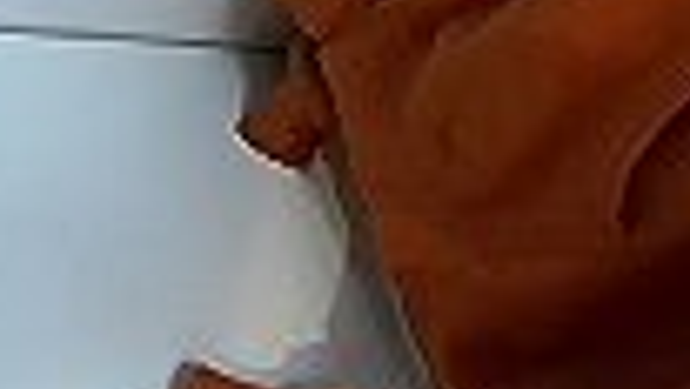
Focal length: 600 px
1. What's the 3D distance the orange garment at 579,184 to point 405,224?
116 mm
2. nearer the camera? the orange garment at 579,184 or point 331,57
the orange garment at 579,184
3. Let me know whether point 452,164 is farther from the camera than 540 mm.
no
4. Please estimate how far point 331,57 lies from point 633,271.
217 mm
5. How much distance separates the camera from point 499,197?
359 mm
